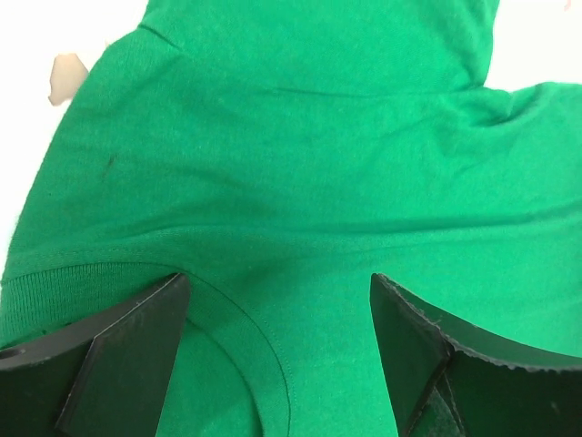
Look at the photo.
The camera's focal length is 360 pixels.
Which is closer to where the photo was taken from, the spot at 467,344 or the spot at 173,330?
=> The spot at 467,344 is closer to the camera.
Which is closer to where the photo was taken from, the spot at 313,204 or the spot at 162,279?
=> The spot at 162,279 is closer to the camera.
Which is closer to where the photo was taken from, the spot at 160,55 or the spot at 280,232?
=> The spot at 160,55 is closer to the camera.
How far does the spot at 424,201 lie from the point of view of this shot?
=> 8.6 inches or so.
